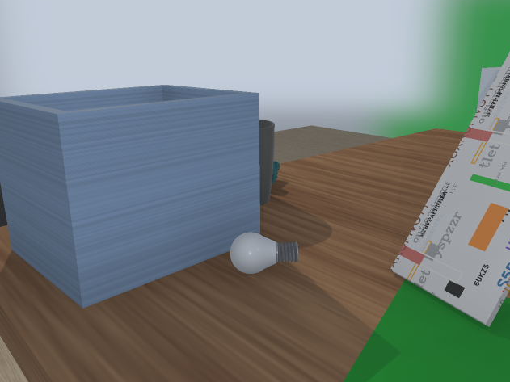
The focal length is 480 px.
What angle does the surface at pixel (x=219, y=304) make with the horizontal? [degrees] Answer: 0°
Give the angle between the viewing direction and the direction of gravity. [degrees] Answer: 73°
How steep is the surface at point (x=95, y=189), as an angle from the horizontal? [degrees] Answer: 90°
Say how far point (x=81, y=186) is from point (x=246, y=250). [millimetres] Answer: 90 millimetres
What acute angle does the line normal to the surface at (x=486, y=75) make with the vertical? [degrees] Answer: 90°
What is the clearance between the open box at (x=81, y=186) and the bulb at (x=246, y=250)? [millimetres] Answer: 18 millimetres
